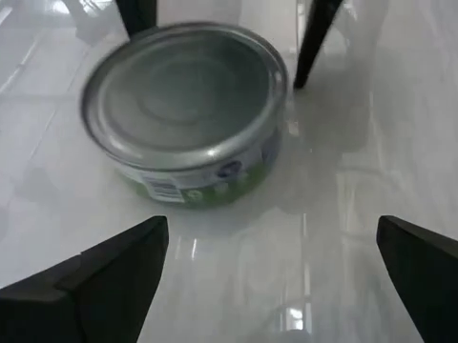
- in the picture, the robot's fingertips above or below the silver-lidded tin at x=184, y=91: below
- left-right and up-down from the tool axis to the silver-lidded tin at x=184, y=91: left 1.4 in; up 1.7 in
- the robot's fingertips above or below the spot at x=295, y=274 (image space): above
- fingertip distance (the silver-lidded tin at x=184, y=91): 2.6 in
